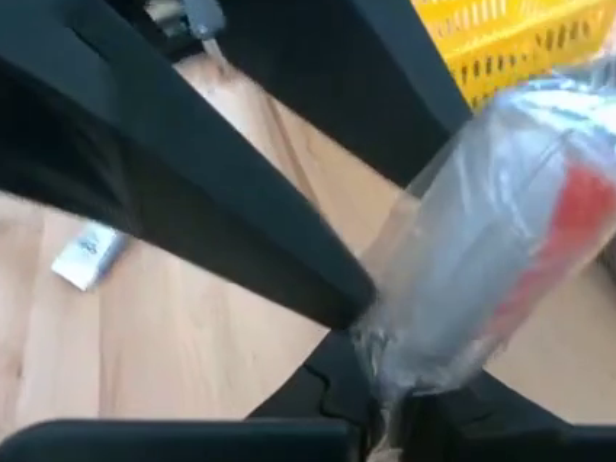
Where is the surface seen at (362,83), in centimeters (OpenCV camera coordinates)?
(0.9, -2.5, 8.0)

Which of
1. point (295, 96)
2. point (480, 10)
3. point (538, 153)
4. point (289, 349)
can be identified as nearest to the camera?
point (538, 153)

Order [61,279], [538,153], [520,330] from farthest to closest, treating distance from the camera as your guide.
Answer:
[61,279] → [520,330] → [538,153]

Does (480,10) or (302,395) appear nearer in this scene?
(302,395)

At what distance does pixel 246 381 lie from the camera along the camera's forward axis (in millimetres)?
216

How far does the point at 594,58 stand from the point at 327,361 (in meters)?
0.28

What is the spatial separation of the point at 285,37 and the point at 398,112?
1.13 inches

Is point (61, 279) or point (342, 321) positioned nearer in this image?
point (342, 321)

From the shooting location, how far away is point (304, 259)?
0.204ft

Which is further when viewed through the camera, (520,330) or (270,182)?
(520,330)

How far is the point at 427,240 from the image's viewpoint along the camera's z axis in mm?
67

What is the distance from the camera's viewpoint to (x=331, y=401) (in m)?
0.06

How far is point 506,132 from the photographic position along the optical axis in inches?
2.43

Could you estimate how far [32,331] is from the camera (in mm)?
278

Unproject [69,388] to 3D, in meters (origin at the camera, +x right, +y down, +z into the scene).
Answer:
(-0.121, 0.080, 0.244)

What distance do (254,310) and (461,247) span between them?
0.19 metres

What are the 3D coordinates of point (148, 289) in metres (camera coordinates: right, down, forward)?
(-0.089, 0.034, 0.273)

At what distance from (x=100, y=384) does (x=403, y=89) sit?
226mm

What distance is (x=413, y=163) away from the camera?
79 millimetres

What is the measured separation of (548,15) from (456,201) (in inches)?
8.79

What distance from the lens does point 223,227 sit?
62mm

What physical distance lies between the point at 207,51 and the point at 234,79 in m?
0.07

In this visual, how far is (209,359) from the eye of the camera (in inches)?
9.04
